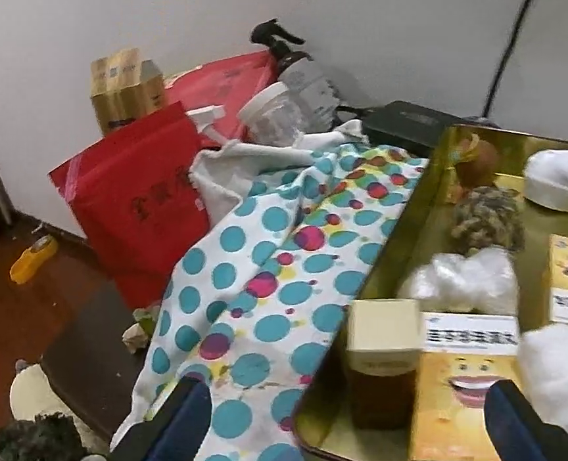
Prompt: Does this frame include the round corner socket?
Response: No

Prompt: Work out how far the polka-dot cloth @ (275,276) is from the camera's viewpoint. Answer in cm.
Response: Approximately 29.8 centimetres

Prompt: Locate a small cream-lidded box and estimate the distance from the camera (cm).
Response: (383,335), 15.0 centimetres

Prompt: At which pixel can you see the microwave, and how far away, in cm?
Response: Microwave not found

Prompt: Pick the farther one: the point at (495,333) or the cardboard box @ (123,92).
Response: The cardboard box @ (123,92)

